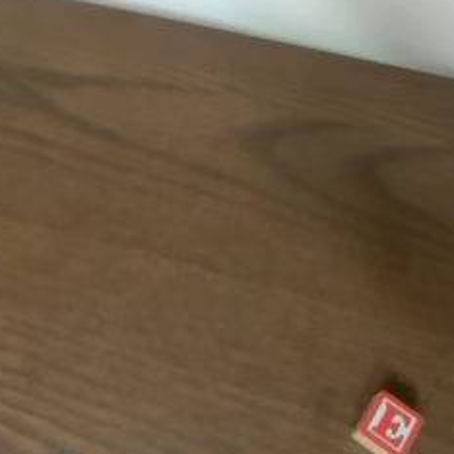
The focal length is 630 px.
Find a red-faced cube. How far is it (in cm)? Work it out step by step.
Pixel: (390, 425)
Edges: (372, 452), (405, 404)
Apparent span = √((405 - 372)² + (452 - 404)²) = 58 px
True span ≈ 3.4 cm
Distance = focal length · true span / apparent span = 630 · 3.4 / 58 = 36.9 cm
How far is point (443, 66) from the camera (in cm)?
56.6
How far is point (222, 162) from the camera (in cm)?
49.2
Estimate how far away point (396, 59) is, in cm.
57.4
